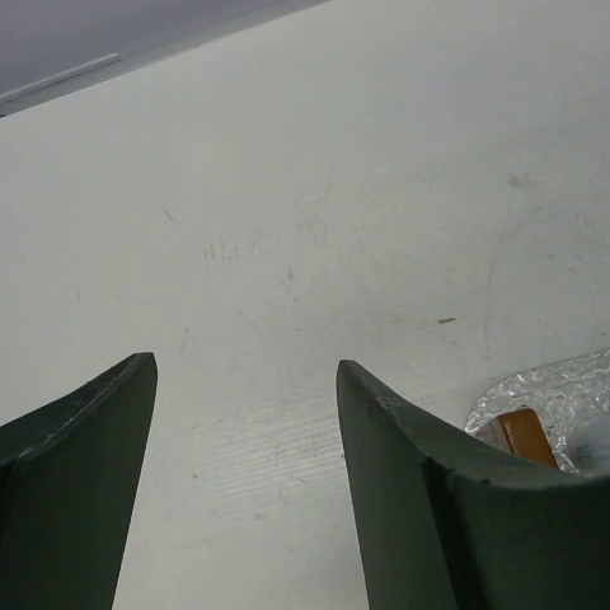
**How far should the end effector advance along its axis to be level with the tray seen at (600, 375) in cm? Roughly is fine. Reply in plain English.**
10cm along the approach axis.

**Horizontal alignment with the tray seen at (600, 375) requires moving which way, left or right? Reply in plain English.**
Right, I think.

